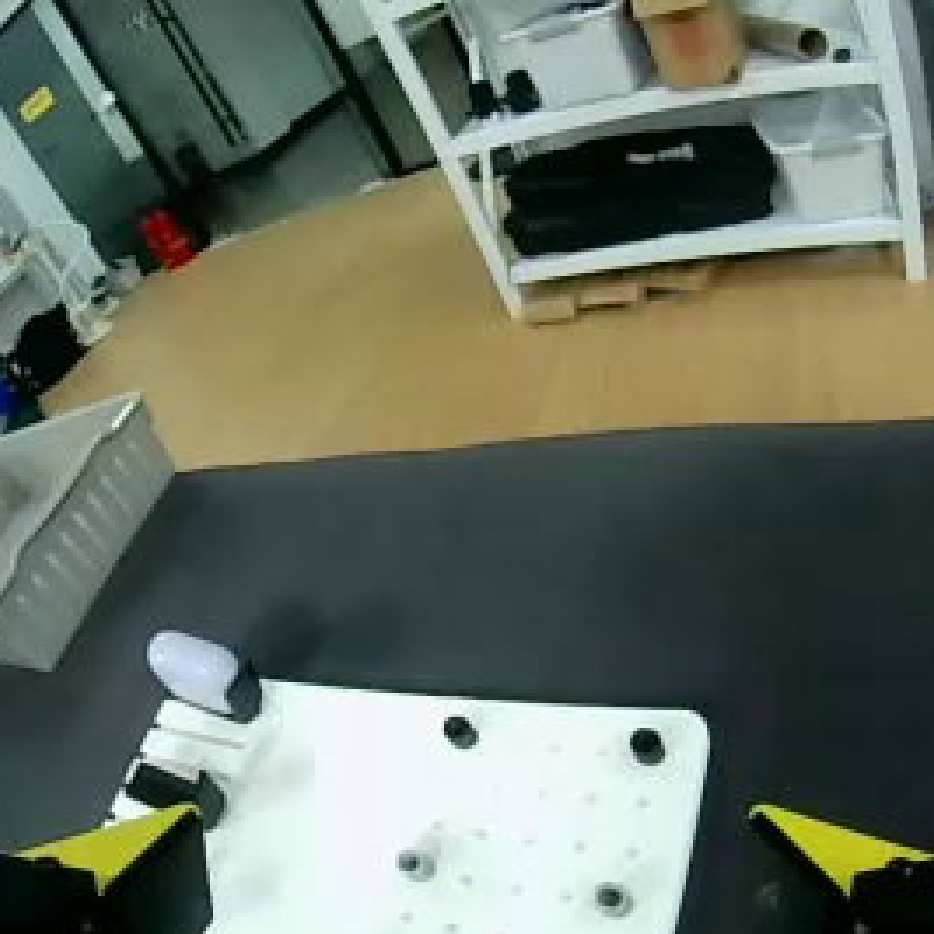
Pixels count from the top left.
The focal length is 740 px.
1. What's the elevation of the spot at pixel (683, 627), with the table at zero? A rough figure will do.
Its height is 0 centimetres.
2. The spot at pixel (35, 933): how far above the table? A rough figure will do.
It's 21 centimetres up.
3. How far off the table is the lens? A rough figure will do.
It's 26 centimetres up.
